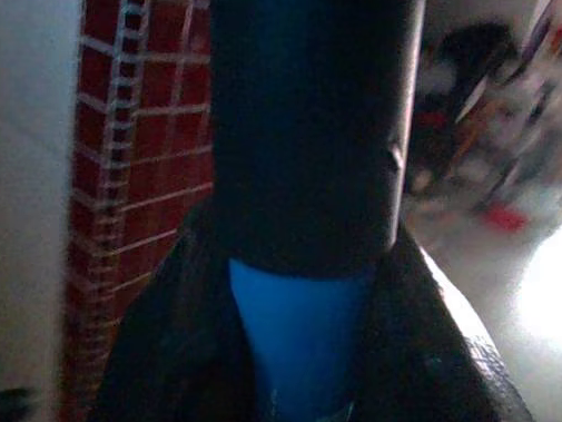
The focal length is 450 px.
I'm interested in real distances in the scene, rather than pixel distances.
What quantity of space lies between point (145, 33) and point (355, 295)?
330mm

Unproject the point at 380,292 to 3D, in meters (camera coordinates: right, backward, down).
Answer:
(0.014, -0.065, 0.011)

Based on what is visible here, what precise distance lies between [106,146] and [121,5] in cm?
11.5

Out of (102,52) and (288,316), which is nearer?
(288,316)

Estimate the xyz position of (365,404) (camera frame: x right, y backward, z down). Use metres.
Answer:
(0.012, -0.069, 0.028)

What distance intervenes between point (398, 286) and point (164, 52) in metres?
0.344

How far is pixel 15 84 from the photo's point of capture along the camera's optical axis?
453mm

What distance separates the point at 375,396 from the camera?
0.218 feet

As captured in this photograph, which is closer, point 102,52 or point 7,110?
point 102,52

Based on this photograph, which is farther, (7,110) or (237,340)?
(7,110)

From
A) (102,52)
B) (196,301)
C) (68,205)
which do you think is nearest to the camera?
(196,301)

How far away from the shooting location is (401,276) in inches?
2.51

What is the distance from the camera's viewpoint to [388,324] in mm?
64

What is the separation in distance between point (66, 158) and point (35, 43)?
11.2 centimetres

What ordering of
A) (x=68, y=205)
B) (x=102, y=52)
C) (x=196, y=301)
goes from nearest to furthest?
1. (x=196, y=301)
2. (x=102, y=52)
3. (x=68, y=205)

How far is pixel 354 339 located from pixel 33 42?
457 millimetres

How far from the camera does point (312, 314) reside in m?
0.061

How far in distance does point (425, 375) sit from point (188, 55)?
37.0 cm

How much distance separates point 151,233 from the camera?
45.6 cm

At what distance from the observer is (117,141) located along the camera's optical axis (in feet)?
1.206

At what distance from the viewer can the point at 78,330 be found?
490mm

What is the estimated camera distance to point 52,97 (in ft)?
1.350

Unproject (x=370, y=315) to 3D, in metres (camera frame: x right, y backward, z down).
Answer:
(0.013, -0.066, 0.015)
